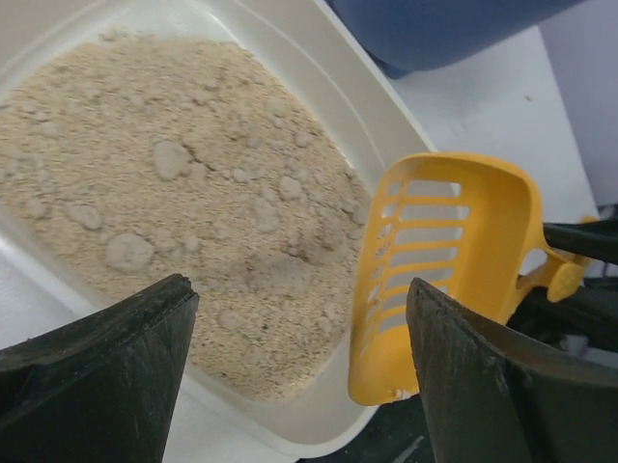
Weighing the point at (474,36) against the point at (16,261) for camera distance, the nearer is the point at (16,261).
The straight-line distance between the point at (367,150) and the point at (495,128) is 25cm.
Weighing the point at (513,114) against the point at (520,266) for camera distance, the nearer is the point at (520,266).
The picture puts the point at (495,128) at a depth of 56cm.
